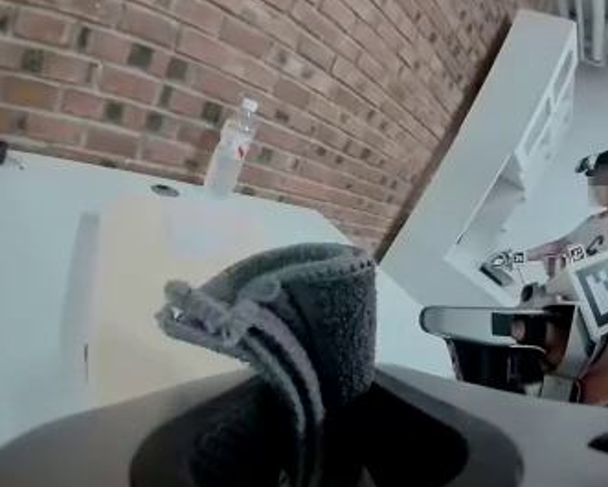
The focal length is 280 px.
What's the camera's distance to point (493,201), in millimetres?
1470 millimetres
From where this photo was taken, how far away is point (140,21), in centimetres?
38.8 centimetres
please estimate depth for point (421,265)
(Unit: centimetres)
114.4 centimetres
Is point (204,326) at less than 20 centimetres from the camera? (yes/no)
yes
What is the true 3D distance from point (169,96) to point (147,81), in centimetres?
5.4 centimetres
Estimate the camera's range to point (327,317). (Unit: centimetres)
8.1 centimetres
